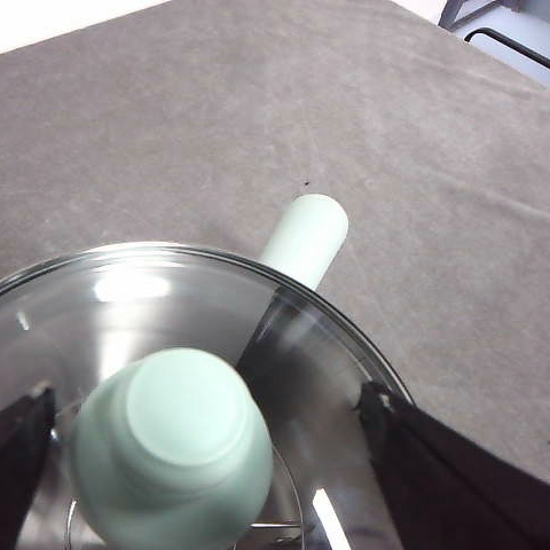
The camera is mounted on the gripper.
How far does the TCP still need to travel forward to reach the level of the lid at pixel (63, 323)? Use a full sentence.
=> Along the gripper's pointing direction, the lid at pixel (63, 323) lies ahead of the fingertips by 50 millimetres.
